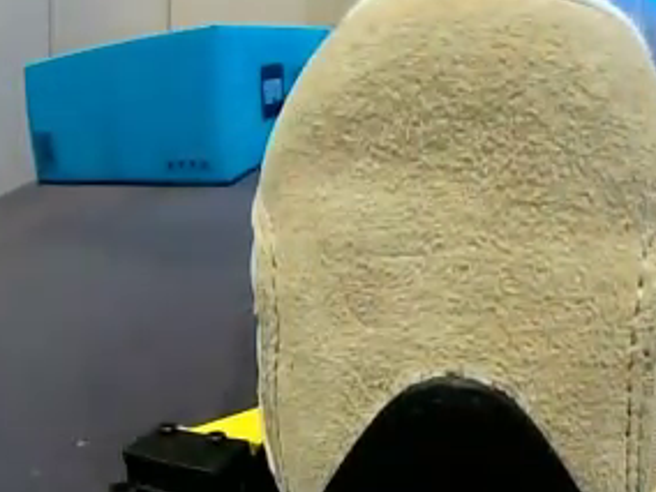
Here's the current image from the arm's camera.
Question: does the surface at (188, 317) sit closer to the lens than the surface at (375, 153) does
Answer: No.

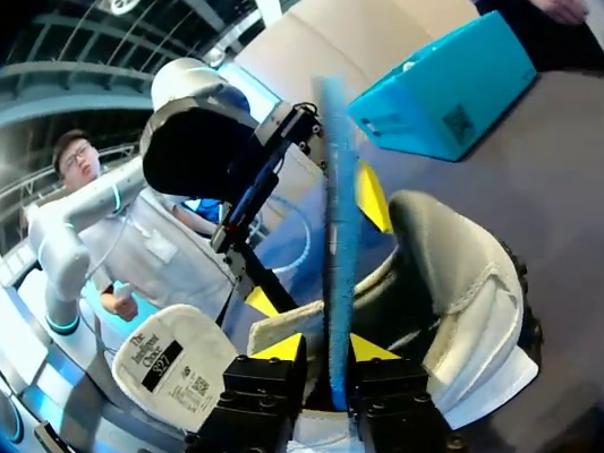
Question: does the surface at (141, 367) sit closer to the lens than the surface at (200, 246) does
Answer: Yes.

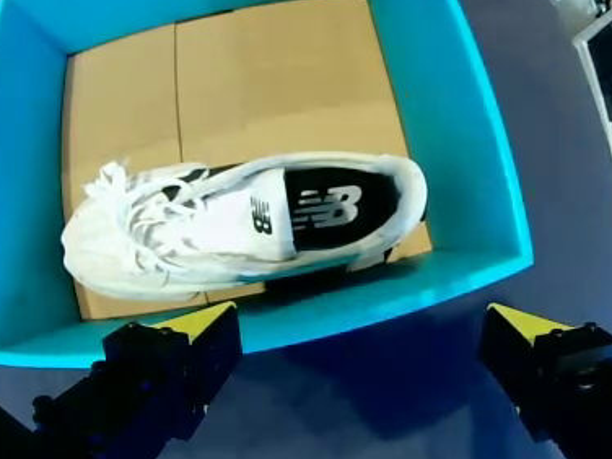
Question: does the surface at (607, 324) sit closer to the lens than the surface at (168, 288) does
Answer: No.

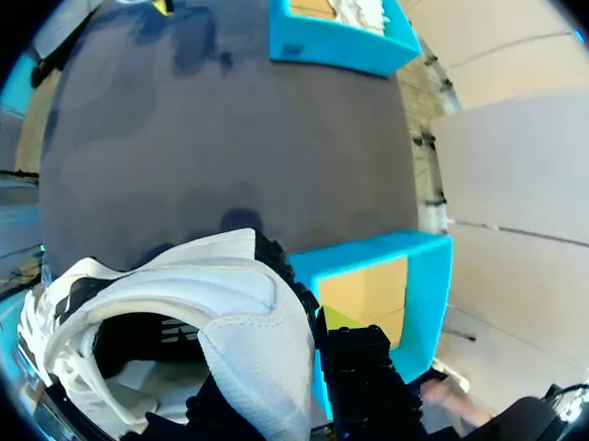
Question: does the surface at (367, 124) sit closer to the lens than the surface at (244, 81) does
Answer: No.

